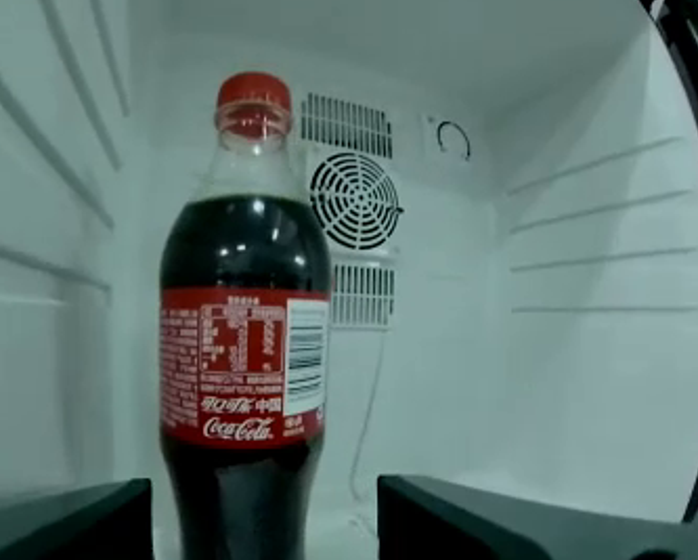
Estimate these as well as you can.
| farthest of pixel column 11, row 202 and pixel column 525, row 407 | pixel column 525, row 407 |
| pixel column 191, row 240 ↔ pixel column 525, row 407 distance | 33.1 centimeters |
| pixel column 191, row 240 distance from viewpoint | 9.2 centimeters |
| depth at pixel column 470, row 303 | 32.4 centimeters |
